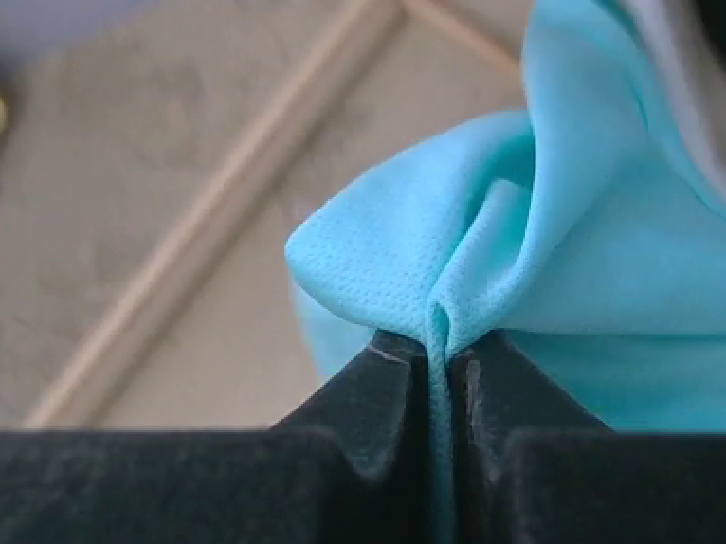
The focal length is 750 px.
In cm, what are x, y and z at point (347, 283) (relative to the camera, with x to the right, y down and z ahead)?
(-0.2, 0.2, 12.6)

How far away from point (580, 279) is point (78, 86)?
0.672m

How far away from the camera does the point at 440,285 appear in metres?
0.118

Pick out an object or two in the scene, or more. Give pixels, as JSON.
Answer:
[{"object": "teal t-shirt", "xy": [607, 266]}]

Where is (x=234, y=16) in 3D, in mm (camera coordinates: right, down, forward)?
(-108, -215, 627)

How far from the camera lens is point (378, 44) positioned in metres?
0.532

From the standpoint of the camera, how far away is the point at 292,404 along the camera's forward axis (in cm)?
52.0

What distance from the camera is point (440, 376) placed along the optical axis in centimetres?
9.8

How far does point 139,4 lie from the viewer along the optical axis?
69.7cm

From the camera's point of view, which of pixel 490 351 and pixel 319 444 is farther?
pixel 490 351

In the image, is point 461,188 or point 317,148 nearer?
point 461,188

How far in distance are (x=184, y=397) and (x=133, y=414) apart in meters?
0.051

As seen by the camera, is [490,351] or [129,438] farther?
[490,351]

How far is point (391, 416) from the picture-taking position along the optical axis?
0.083 meters

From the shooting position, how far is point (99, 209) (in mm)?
662

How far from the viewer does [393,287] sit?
0.121 m

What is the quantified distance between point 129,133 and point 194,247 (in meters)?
0.168

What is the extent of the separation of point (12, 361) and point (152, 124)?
0.237 m
